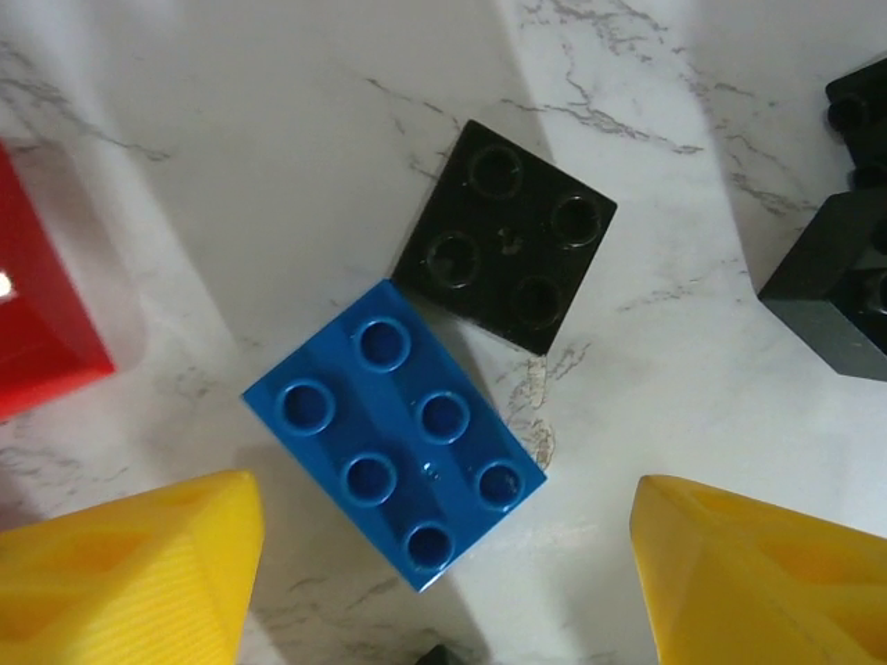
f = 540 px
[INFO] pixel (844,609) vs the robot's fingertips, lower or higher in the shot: lower
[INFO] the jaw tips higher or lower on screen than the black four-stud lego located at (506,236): lower
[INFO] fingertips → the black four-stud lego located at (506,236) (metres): 0.047
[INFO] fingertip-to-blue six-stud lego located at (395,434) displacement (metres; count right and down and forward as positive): [-0.009, -0.011, 0.004]
